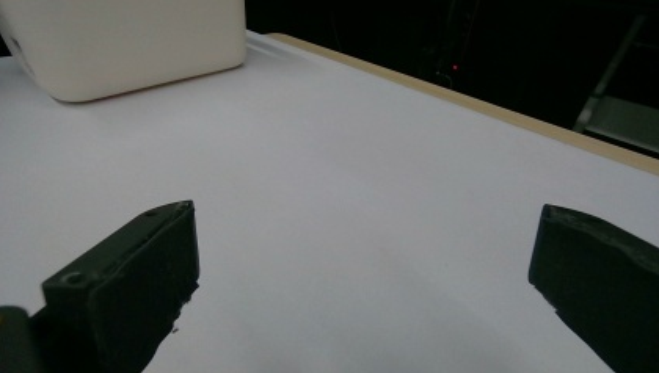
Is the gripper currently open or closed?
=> The gripper is open.
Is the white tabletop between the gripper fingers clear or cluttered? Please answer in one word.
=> Clear
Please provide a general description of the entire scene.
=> Two dark gripper fingers extend over a white surface with a light tan edge. A cream-coloured object with rounded corners rests at the upper left. The background beyond the surface is mostly dark, with a small red light visible.
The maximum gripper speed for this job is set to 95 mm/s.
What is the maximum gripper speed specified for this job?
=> The maximum gripper speed is 95 mm/s.
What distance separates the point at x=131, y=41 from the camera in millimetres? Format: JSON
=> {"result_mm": 361}
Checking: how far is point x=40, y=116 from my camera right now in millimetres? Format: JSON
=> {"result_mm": 341}
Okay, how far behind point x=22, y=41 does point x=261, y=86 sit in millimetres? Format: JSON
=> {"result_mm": 119}
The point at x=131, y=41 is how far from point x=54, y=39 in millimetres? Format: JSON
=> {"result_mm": 66}
